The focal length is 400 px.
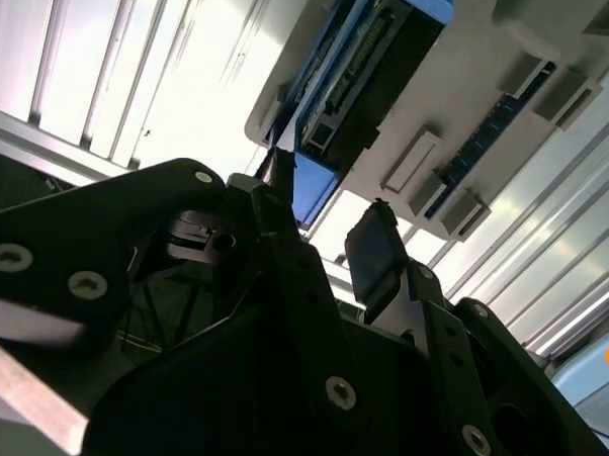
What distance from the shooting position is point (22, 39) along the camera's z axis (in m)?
0.27

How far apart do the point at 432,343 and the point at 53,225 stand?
0.08 metres

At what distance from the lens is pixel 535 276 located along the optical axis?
1.271 ft

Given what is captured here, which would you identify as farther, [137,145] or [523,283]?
[523,283]

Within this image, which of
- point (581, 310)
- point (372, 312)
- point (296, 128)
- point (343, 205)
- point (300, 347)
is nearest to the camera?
point (300, 347)

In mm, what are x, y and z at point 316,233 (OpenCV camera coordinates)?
(10, 4, 358)

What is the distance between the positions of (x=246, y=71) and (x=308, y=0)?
63mm

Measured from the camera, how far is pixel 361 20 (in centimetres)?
15.4

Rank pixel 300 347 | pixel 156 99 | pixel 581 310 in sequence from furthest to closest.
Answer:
pixel 581 310 > pixel 156 99 > pixel 300 347

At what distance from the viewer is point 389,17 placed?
13.3cm

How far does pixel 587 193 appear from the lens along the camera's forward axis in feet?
1.12

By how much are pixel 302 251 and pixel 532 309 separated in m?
0.40

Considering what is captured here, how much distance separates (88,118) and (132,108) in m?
0.04

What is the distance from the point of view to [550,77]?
0.28 m

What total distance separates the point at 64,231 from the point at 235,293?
41 millimetres

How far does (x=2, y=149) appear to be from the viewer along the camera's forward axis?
1.007 ft

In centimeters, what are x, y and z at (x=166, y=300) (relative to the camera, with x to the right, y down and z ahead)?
(-47.4, 25.0, 137.6)

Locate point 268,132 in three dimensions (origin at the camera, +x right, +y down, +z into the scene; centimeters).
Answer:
(-2.6, -7.0, 29.5)

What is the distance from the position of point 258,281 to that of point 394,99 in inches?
3.62

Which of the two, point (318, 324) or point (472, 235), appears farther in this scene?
point (472, 235)

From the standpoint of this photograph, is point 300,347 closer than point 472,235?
Yes

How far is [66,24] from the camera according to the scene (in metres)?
0.27

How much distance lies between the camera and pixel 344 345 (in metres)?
0.07
